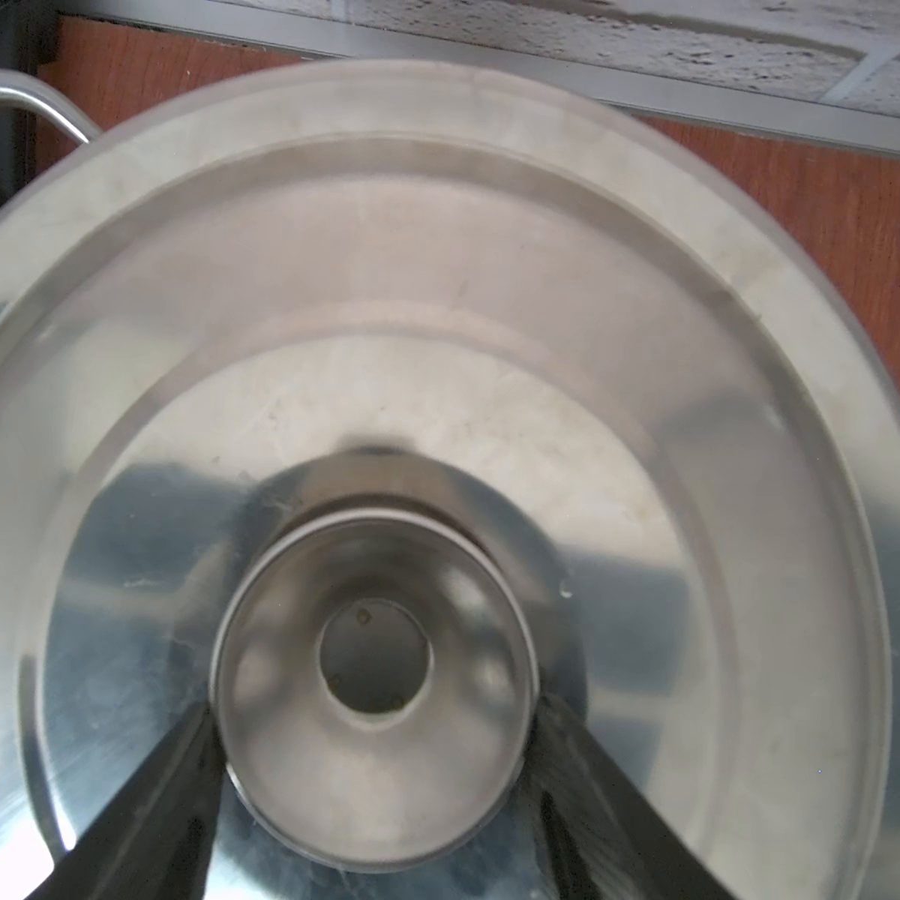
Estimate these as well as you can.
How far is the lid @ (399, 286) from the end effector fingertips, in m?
0.081 meters
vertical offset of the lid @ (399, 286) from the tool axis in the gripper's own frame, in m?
up by 0.069 meters
